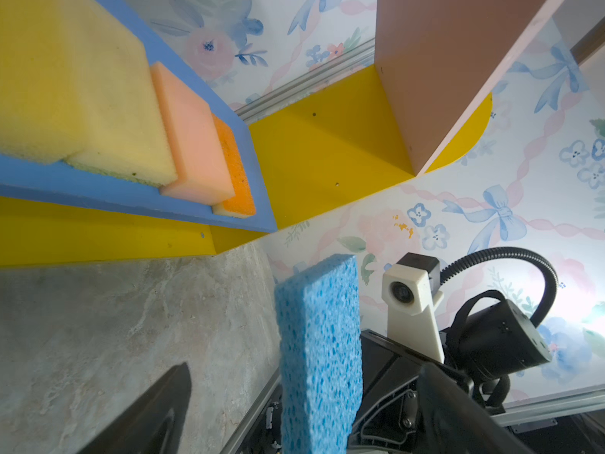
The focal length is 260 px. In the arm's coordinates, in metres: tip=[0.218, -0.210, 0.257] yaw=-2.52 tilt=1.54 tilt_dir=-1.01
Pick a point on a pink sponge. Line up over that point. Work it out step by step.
Pink sponge: pixel (203, 184)
Going straight down, the gripper lands: left of the image
Offset right in the image ≈ -0.045 m, after correcting for the viewing angle (in raw pixels, the point is right of the landing spot)
Offset up in the image ≈ 0.157 m
Image right, in the arm's axes = (cos(yaw), sin(yaw)) = (cos(-2.52), sin(-2.52)) = (-0.813, -0.582)
Image up, in the arm's axes = (-sin(yaw), cos(yaw)) = (0.582, -0.813)
Move = offset right × image right + offset up × image up = -0.045 × (-0.813, -0.582) + 0.157 × (0.582, -0.813) = (0.128, -0.101) m
New position = tip + move = (0.218, -0.210) + (0.128, -0.101) = (0.346, -0.311) m
Distance to move = √(0.128² + (-0.101)²) = 0.163 m
Lined up before moving (within 0.02 m)? 0.163 ≥ 0.02, so no
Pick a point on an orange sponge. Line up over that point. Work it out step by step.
Orange sponge: pixel (239, 207)
Going straight down, the gripper lands: left of the image
Offset right in the image ≈ 0.003 m
Offset up in the image ≈ 0.214 m
Image right, in the arm's axes = (cos(yaw), sin(yaw)) = (cos(-2.52), sin(-2.52)) = (-0.813, -0.582)
Image up, in the arm's axes = (-sin(yaw), cos(yaw)) = (0.582, -0.813)
Move = offset right × image right + offset up × image up = 0.003 × (-0.813, -0.582) + 0.214 × (0.582, -0.813) = (0.122, -0.176) m
New position = tip + move = (0.218, -0.210) + (0.122, -0.176) = (0.340, -0.386) m
Distance to move = √(0.122² + (-0.176)²) = 0.214 m
Lined up before moving (within 0.02 m)? 0.214 ≥ 0.02, so no
